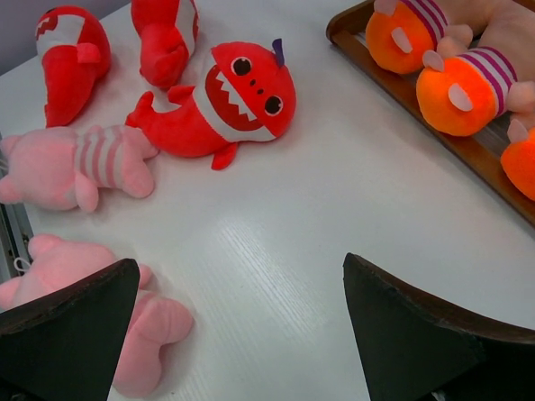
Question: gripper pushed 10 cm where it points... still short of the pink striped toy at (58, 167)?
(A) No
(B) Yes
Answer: B

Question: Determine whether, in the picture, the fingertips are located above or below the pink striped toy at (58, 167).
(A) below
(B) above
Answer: A

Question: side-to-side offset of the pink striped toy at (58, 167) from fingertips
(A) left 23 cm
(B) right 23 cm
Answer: A

